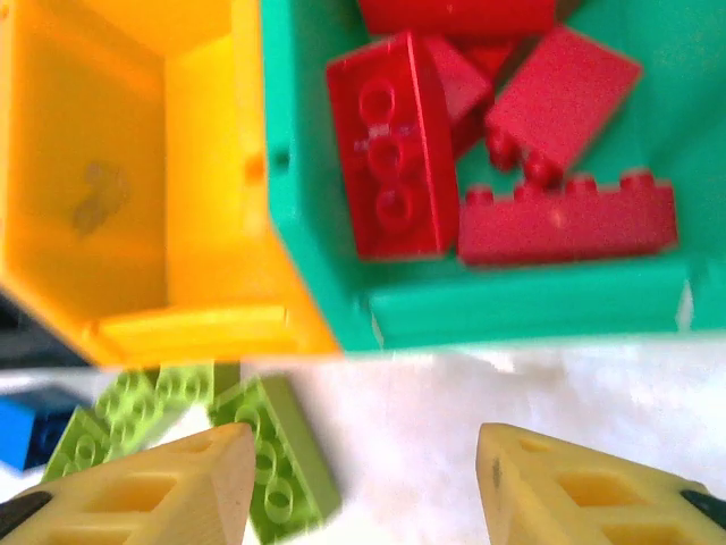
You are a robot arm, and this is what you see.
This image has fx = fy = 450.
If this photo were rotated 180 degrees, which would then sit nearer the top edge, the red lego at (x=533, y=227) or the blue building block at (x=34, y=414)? the blue building block
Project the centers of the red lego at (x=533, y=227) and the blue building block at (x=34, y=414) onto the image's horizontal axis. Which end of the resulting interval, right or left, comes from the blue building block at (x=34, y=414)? left
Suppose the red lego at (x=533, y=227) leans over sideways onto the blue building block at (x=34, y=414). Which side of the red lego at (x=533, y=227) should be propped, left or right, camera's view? left
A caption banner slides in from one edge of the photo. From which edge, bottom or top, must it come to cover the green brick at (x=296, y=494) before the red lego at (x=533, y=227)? bottom
